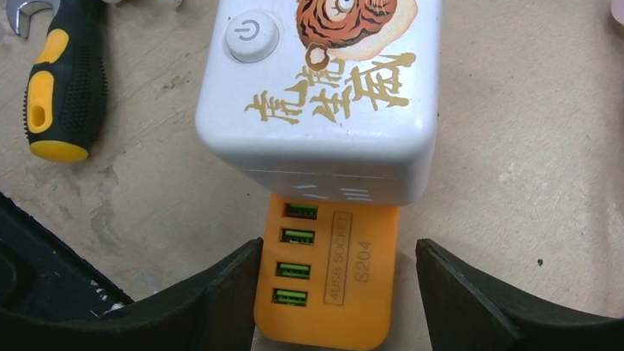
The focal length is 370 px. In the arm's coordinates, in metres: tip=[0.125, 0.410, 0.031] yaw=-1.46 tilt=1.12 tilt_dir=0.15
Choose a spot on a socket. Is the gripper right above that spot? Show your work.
Socket: pixel (327, 304)
Spot straight below the gripper: (341, 250)
Gap right in the picture ~ -0.003 m
Gap up in the picture ~ -0.021 m
Picture right, in the arm's axes = (cos(yaw), sin(yaw)) = (cos(-1.46), sin(-1.46)) = (0.111, -0.994)
Picture up, in the arm's axes = (-sin(yaw), cos(yaw)) = (0.994, 0.111)
Move = gap right * picture right + gap up * picture up = -0.003 * (0.111, -0.994) + (-0.021) * (0.994, 0.111) = (-0.021, 0.001) m
Target = tip + move = (0.125, 0.410) + (-0.021, 0.001) = (0.104, 0.411) m
Length of the move = sqrt((-0.021)**2 + 0.001**2) = 0.021 m
Lined up (within 0.02 m)? 0.021 >= 0.02, so no
